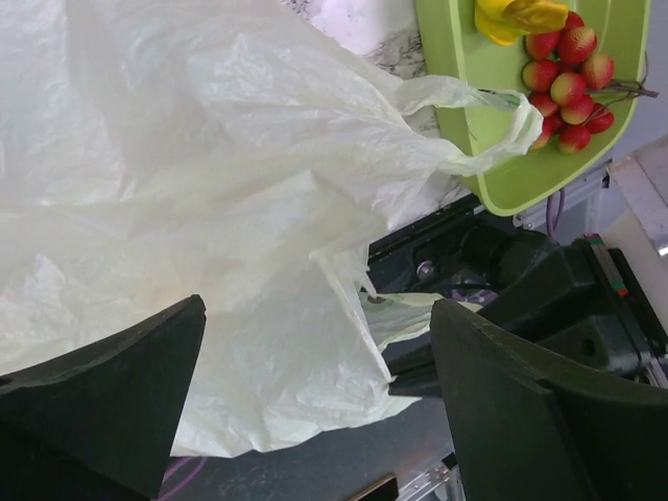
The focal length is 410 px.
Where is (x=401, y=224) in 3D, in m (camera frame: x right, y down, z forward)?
(0.082, -0.039, 0.523)

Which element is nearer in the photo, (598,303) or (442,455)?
(598,303)

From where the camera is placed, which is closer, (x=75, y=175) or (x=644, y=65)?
(x=75, y=175)

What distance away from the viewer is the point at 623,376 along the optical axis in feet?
0.522

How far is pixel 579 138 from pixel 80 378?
59.4 centimetres

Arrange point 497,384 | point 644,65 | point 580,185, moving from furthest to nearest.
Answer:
point 580,185 → point 644,65 → point 497,384

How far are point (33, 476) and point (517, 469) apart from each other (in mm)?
86

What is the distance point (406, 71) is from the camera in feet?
1.443

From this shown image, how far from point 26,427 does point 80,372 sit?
18 millimetres

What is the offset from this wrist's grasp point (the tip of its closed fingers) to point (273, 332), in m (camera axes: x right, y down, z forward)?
(-0.031, 0.027, 0.094)

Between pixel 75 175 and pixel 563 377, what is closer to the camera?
pixel 563 377

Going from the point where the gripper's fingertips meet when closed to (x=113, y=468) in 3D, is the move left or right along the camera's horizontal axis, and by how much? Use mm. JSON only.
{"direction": "left", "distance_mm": 41}

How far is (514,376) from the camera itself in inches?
3.20

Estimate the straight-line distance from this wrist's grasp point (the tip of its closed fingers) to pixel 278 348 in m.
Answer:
0.107

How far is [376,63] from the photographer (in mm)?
419

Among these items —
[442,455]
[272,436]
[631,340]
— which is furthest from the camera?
[442,455]

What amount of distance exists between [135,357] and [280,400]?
0.177m

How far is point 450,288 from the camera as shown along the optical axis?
611 millimetres

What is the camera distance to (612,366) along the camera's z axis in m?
0.157

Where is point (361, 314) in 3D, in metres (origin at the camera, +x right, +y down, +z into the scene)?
(0.013, 0.031, 0.216)

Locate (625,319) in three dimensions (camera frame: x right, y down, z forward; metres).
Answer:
(0.117, 0.026, 0.164)

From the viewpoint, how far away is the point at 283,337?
242mm

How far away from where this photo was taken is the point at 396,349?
59.9 centimetres

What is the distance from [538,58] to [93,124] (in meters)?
0.487

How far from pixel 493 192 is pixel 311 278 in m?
0.382

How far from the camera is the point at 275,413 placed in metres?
0.265

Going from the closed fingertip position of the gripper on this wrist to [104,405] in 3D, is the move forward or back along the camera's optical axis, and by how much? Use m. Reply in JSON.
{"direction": "back", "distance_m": 0.066}
